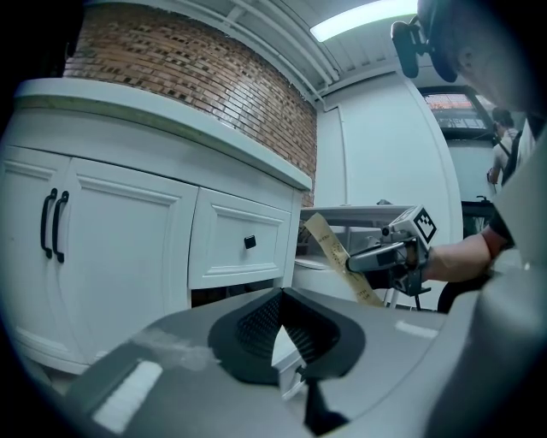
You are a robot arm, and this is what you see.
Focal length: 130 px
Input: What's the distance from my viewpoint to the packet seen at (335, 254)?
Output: The depth is 202 mm.
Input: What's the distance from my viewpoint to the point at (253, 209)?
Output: The depth is 334 mm.
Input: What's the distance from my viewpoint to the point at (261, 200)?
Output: The depth is 352 mm.
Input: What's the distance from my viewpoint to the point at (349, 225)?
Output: The depth is 856 mm.
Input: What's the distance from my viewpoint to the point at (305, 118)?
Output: The depth is 1255 mm.
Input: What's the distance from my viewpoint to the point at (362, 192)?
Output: The depth is 1008 mm.
